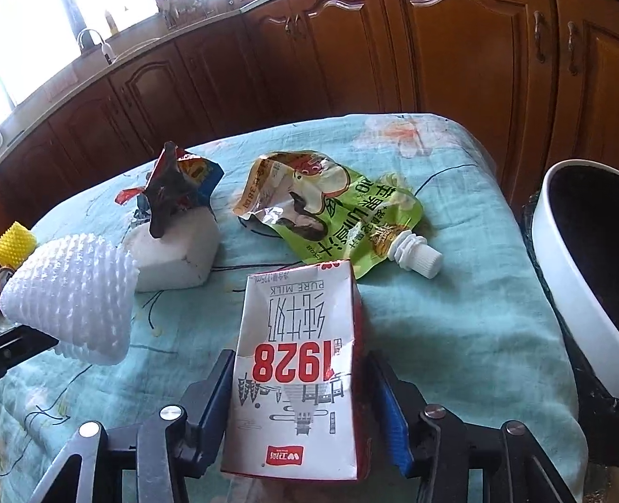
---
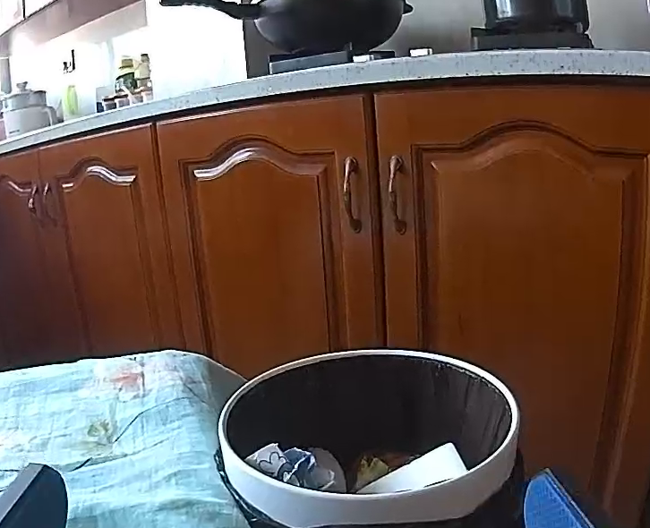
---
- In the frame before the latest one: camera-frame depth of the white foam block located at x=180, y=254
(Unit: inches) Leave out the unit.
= 6.5
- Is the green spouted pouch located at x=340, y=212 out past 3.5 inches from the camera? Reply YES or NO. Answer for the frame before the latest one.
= YES
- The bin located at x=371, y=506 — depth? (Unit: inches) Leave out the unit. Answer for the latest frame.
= 10.6
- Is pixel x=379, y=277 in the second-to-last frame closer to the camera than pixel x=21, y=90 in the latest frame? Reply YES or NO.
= YES
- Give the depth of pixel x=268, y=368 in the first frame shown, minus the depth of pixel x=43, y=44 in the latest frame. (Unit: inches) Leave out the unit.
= -75.9
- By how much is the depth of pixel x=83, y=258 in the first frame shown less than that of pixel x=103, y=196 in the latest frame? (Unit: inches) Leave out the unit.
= 41.8
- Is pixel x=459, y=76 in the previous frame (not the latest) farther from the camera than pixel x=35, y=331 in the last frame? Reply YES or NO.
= NO
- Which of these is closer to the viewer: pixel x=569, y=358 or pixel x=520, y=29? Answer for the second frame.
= pixel x=569, y=358
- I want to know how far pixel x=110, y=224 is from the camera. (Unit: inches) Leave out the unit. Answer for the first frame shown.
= 12.1
